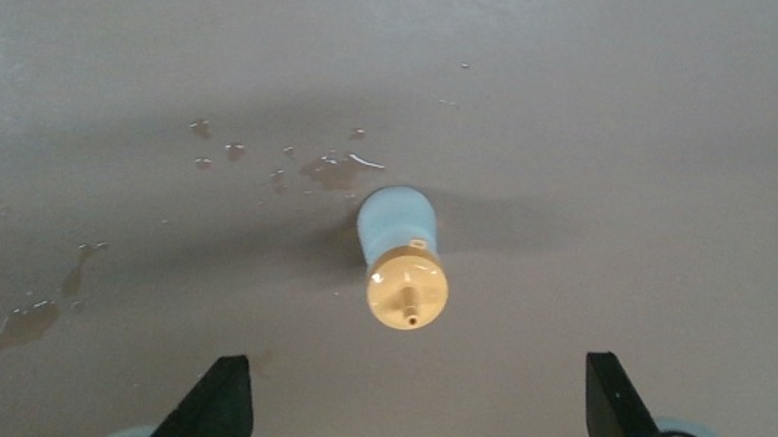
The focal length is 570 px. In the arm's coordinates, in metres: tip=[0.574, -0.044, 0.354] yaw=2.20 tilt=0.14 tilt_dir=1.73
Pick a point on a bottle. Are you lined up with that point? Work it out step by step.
Bottle: at (406, 284)
Spot straight below the gripper: (390, 149)
Error right in the image: about 0.004 m
Error up in the image: about -0.062 m
Image right, in the arm's axes = (cos(yaw), sin(yaw)) = (cos(2.20), sin(2.20)) = (-0.589, 0.808)
Image up, in the arm's axes = (-sin(yaw), cos(yaw)) = (-0.808, -0.589)
Move = error right * image right + error up * image up = 0.004 * (-0.589, 0.808) + (-0.062) * (-0.808, -0.589) = (0.048, 0.040) m
Target = tip + move = (0.574, -0.044) + (0.048, 0.040) = (0.622, -0.004) m
Distance to move = sqrt(0.048^2 + 0.040^2) = 0.062 m
Lined up (within 0.02 m)? 0.062 >= 0.02, so no
